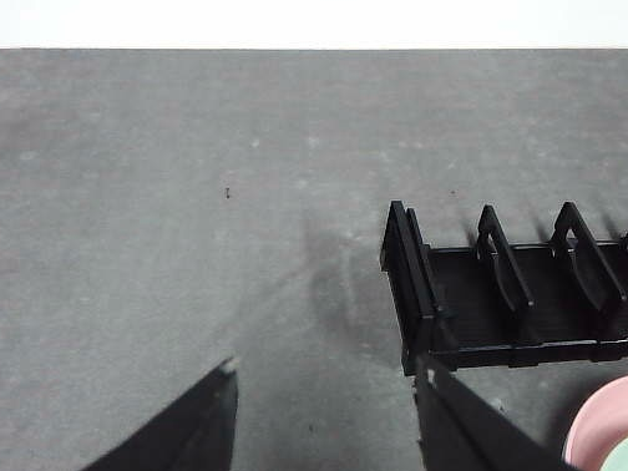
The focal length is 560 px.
**Question:** Say which is more distant from the camera: pixel (x=400, y=106) or pixel (x=389, y=335).
**Answer:** pixel (x=400, y=106)

**Question:** How far is it from the pink plate at (x=618, y=408) over to pixel (x=485, y=383)?
**Answer:** 3.7 inches

**Question:** Which lies at the greater depth: pixel (x=593, y=160) or pixel (x=485, y=383)?
**Answer:** pixel (x=593, y=160)

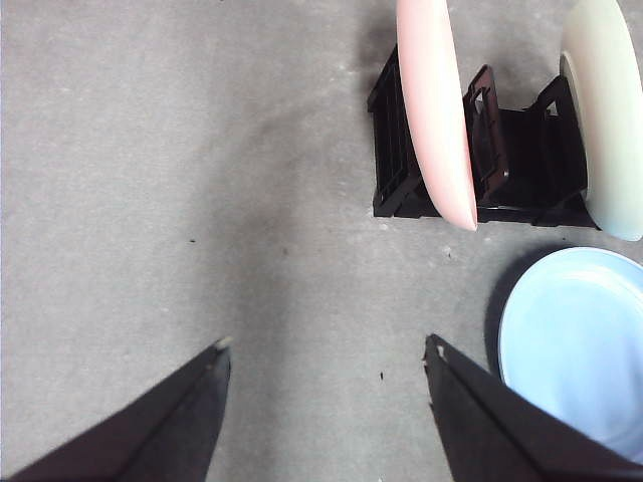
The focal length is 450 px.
**Question:** Say which is more distant from the camera: pixel (x=316, y=274) or the pale green plate at (x=608, y=109).
**Answer:** pixel (x=316, y=274)

**Question:** How far is it from the pink plate at (x=437, y=109) over to the pale green plate at (x=608, y=109)?
**Answer:** 4.7 inches

**Question:** Which lies at the greater depth: the pink plate at (x=437, y=109) or pixel (x=220, y=132)?
**Answer:** pixel (x=220, y=132)

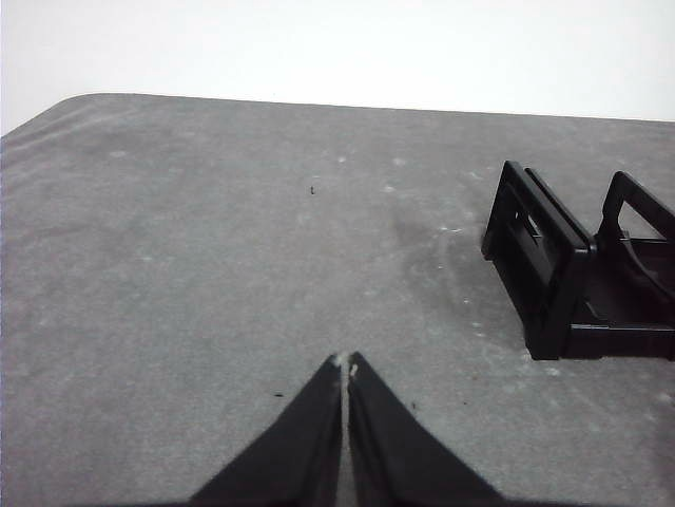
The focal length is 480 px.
**Question:** Say which is more distant from the camera: pixel (x=354, y=21) or the rack at (x=575, y=274).
**Answer:** pixel (x=354, y=21)

**Question:** How far is it from pixel (x=35, y=134) over to the rack at (x=575, y=274)?
**Answer:** 22.5 inches

**Question:** Which lies at the greater depth: pixel (x=496, y=51) or pixel (x=612, y=164)?
**Answer:** pixel (x=496, y=51)

